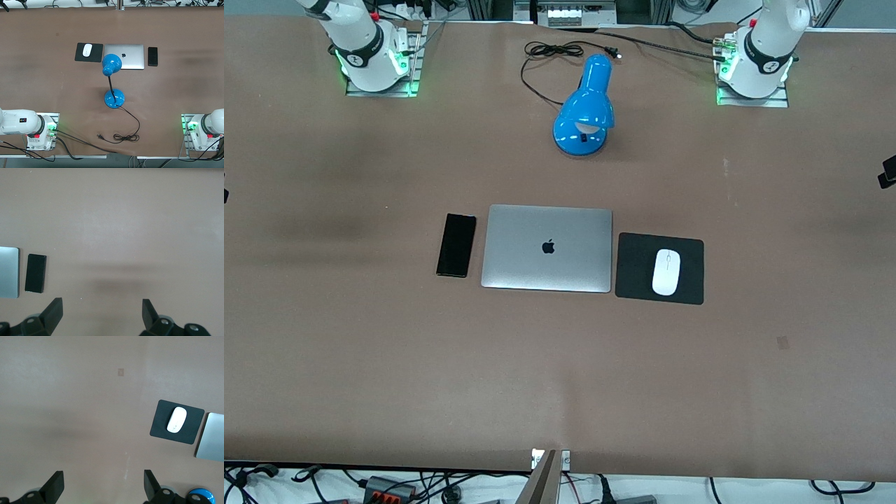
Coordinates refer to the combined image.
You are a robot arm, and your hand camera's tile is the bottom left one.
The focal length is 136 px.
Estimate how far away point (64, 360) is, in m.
0.536
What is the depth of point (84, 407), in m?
0.573
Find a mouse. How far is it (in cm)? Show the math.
Location: (176, 419)
Endpoints: (172, 432), (182, 408)
Apparent size = sqrt((182 - 172)^2 + (432 - 408)^2) = 26 px
Physical size: about 10.9 cm
Depth = focal length * physical size / apparent size = 136 * 10.9 / 26 = 57.0 cm
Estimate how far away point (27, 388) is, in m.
0.556
